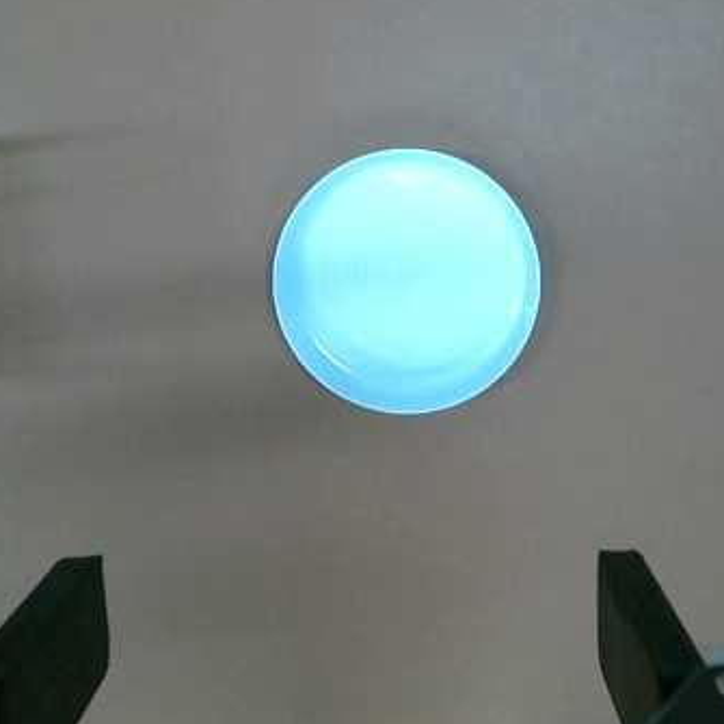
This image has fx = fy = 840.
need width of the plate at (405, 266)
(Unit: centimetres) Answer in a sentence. The span of the plate at (405, 266) from edge to edge is 18.6 cm.
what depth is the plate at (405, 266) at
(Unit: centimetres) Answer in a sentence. Looking through the camera, the plate at (405, 266) is about 59.3 cm away.
